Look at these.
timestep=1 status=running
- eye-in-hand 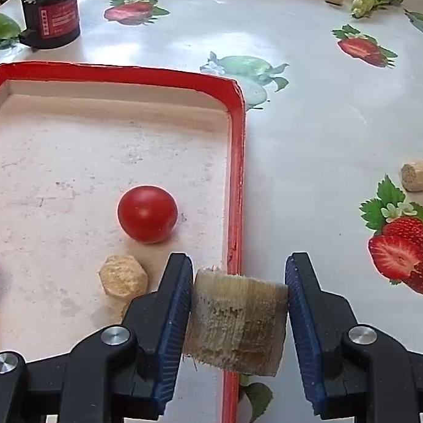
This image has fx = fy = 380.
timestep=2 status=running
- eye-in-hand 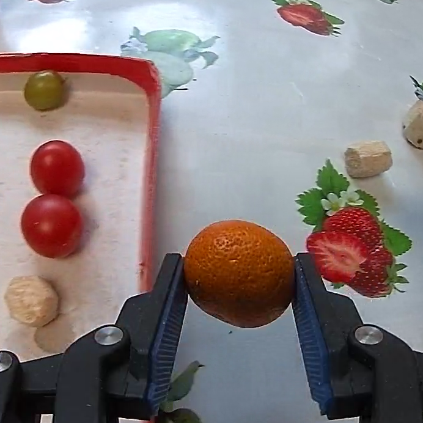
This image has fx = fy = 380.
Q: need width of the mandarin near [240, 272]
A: 1.3 in
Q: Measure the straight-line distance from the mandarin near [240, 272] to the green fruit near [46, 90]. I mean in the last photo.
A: 7.3 in
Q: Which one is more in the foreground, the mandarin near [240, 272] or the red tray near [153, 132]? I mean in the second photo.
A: the mandarin
